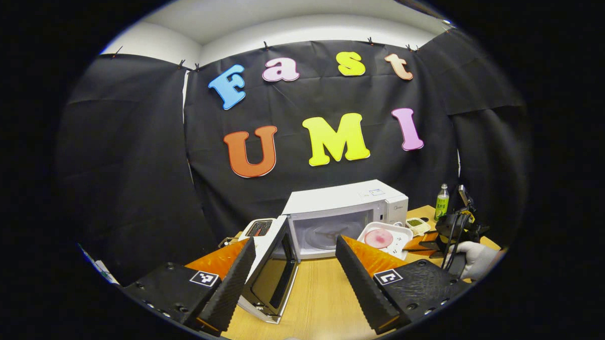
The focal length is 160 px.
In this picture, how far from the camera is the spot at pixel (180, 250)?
58.4 centimetres
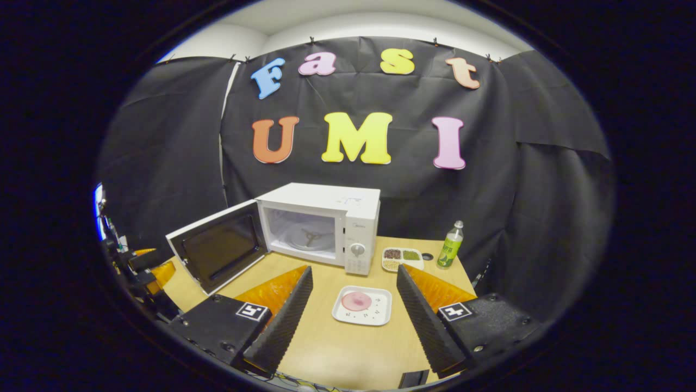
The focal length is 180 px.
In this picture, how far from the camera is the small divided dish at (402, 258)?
60.8 centimetres
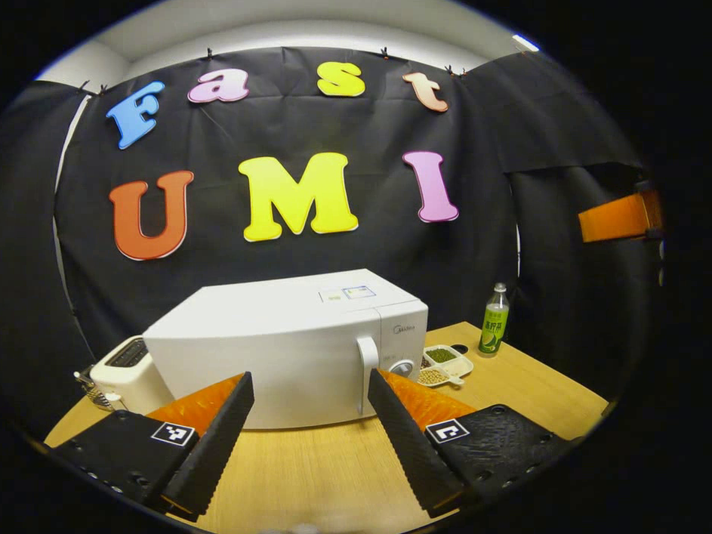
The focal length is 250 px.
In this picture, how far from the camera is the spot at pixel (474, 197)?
77.3 centimetres
